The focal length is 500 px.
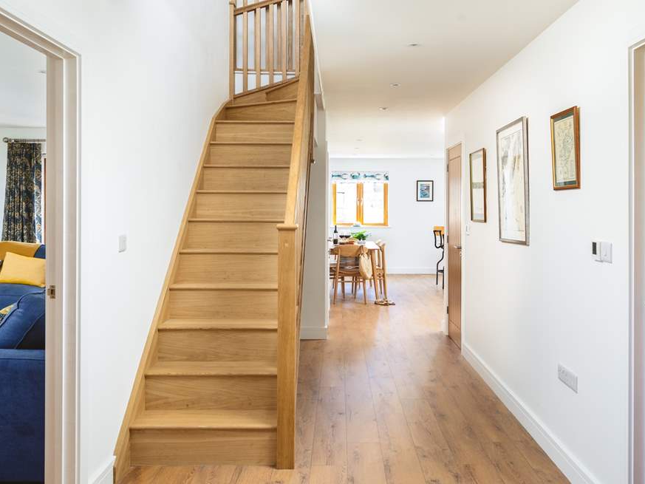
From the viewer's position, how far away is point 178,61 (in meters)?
3.32

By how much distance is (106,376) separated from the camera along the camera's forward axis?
2.29 meters

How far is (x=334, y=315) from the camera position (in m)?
6.42

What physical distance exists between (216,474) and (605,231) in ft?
7.01

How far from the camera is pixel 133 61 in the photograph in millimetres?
2528

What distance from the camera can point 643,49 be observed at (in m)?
1.91

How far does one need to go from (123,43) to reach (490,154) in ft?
8.62

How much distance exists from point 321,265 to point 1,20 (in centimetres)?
376

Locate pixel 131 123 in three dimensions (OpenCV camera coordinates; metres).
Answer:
(-0.93, -0.58, 2.51)

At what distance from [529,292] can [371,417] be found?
1.26m

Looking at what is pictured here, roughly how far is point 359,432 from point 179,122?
2254mm

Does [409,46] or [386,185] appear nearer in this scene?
[409,46]

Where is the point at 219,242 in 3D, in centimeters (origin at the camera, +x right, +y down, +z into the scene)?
(-71, 0, 354)

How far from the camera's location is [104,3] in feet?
7.25

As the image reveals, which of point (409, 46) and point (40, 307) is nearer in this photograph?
point (40, 307)

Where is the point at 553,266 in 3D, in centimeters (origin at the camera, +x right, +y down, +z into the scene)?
(127, 13, 268)

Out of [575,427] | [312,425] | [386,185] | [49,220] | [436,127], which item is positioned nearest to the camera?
[49,220]

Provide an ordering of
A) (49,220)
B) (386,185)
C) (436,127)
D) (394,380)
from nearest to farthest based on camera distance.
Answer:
1. (49,220)
2. (394,380)
3. (436,127)
4. (386,185)

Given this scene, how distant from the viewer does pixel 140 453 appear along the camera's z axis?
100 inches

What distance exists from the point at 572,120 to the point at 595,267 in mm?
741

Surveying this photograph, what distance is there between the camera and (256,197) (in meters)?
3.70

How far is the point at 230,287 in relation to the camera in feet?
10.2

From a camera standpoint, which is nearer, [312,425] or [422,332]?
[312,425]
